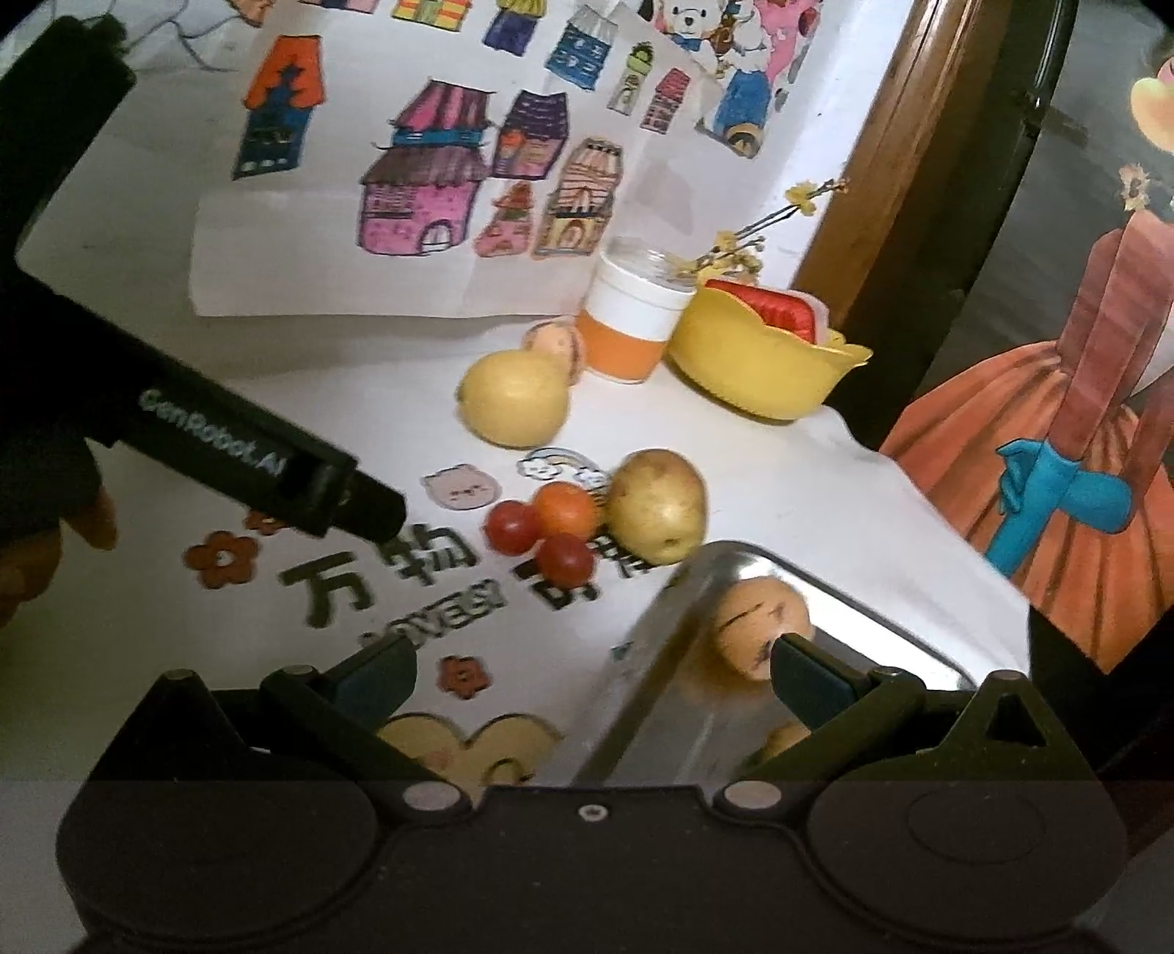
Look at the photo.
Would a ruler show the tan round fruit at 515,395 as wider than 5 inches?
No

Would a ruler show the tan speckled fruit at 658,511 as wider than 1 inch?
Yes

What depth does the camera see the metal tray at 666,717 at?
Roughly 7.9 inches

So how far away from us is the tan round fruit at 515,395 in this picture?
Roughly 11.1 inches

